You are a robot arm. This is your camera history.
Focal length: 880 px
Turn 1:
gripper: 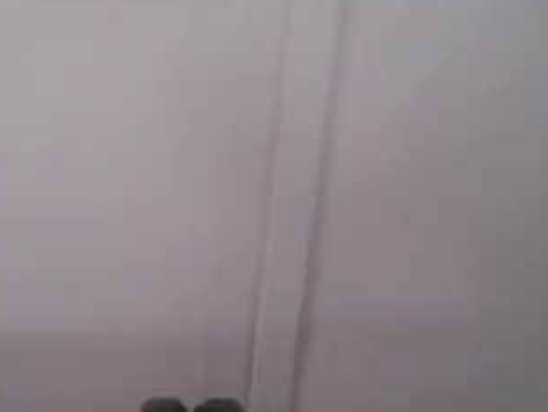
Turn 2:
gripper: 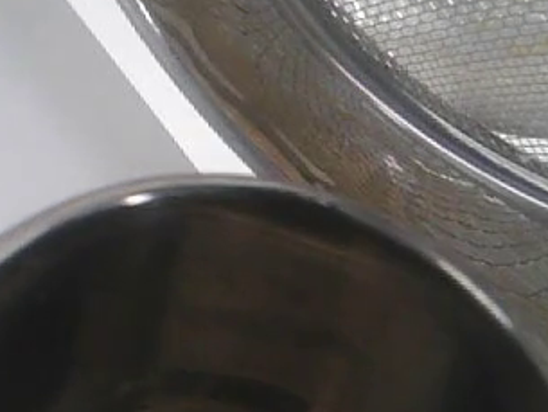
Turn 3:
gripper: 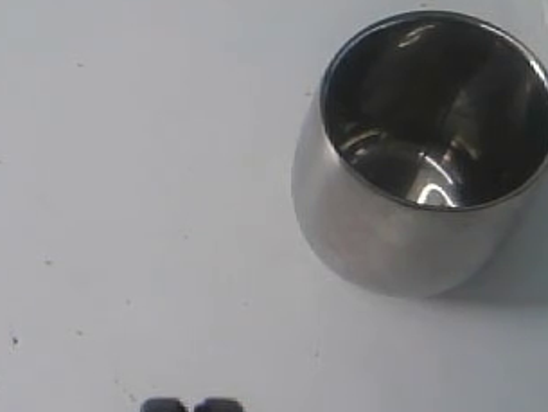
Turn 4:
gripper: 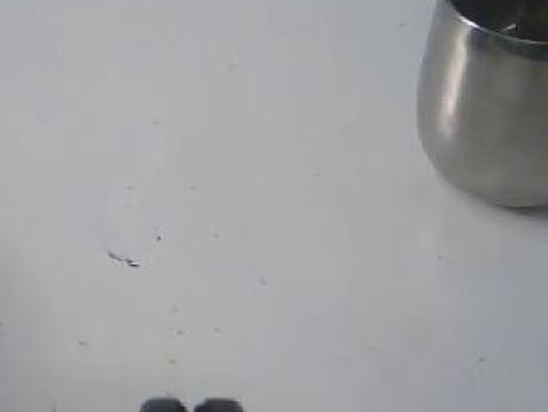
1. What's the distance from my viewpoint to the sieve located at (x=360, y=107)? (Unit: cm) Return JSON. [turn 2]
{"value_cm": 23.8}
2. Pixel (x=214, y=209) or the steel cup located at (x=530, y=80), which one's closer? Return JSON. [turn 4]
{"value": "steel cup located at (x=530, y=80)"}
